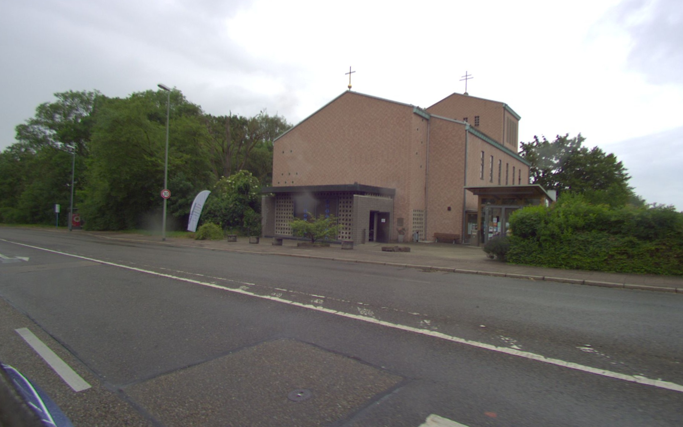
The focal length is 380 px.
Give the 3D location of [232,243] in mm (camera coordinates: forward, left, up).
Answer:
(23853, 6862, -1859)

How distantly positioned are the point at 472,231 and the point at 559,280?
60.8 ft

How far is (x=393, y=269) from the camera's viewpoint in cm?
1185

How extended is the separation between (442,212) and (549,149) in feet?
111

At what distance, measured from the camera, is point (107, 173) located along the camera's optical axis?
108ft

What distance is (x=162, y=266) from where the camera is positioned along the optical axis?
35.8 feet

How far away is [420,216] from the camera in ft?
95.3

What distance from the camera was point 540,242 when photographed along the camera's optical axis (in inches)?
521

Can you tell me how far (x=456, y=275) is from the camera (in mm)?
10781

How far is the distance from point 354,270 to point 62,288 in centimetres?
716

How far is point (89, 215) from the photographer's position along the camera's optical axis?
155 ft

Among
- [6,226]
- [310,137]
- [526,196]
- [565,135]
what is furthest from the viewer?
[6,226]

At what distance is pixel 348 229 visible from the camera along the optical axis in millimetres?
26533

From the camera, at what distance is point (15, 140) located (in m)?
59.5

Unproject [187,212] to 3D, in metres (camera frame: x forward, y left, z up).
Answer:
(32.97, 13.51, 0.07)

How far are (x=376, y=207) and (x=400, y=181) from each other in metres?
3.29

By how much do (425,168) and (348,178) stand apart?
20.1ft

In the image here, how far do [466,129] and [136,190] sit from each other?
3196 centimetres

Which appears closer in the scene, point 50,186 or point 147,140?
point 147,140

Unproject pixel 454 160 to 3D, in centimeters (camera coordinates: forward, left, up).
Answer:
(2824, -843, 380)

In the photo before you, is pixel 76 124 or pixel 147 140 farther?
pixel 76 124

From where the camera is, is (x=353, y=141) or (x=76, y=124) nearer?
(x=353, y=141)

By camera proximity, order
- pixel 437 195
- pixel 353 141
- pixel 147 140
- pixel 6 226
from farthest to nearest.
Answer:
pixel 6 226
pixel 147 140
pixel 353 141
pixel 437 195
